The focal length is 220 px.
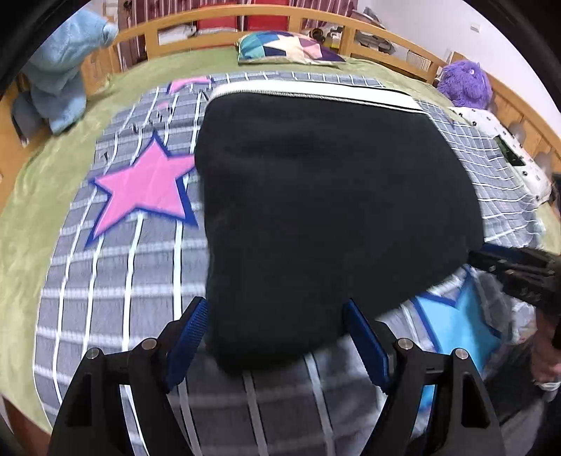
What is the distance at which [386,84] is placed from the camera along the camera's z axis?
0.555 meters

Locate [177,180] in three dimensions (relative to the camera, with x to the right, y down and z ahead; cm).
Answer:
(-10.4, -6.6, 20.2)

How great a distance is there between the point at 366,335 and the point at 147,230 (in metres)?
0.182

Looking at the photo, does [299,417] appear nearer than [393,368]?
No

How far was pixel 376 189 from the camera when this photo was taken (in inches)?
6.08

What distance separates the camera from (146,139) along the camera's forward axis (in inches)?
9.50

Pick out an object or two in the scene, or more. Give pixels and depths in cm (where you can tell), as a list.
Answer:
- blue plush [66,70]
- purple plush [462,84]
- wooden bed rail [245,13]
- patchwork pillow [288,48]
- black pants [325,196]: 14.3 cm
- green bedspread [35,196]

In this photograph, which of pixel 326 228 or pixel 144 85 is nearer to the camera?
pixel 326 228

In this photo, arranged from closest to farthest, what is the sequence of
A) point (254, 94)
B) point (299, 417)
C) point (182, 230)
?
1. point (299, 417)
2. point (182, 230)
3. point (254, 94)

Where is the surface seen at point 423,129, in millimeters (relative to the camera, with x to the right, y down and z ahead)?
(195, -153, 210)

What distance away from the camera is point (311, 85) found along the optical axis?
21.4 cm

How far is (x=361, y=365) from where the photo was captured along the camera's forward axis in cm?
12.1

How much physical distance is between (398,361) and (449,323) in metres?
0.131

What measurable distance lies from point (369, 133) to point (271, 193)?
0.133m

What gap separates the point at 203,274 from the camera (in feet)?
0.490

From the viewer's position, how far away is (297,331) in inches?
4.51

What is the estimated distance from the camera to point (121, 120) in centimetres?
25.0

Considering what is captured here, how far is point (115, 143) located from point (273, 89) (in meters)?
0.240
